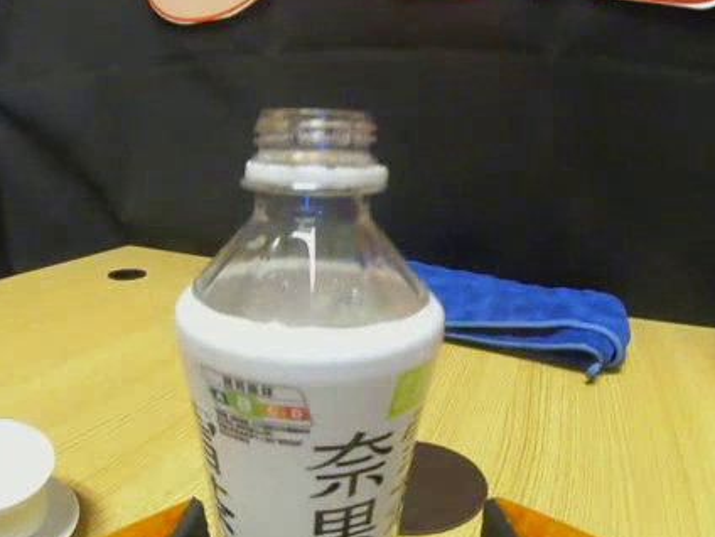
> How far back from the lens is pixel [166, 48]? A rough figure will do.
70 cm, roughly.
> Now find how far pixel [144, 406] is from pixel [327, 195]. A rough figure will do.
approx 34 cm
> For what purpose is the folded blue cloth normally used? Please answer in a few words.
Wiping or drying surfaces
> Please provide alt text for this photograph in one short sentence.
An uncapped bottle with a white label stands in front of a light wooden table with a blue cloth on it.
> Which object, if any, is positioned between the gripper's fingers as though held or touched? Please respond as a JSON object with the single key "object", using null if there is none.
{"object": "bottle"}
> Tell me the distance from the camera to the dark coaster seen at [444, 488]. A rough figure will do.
Approximately 29 cm.
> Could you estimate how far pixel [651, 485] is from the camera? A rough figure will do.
Roughly 28 cm.
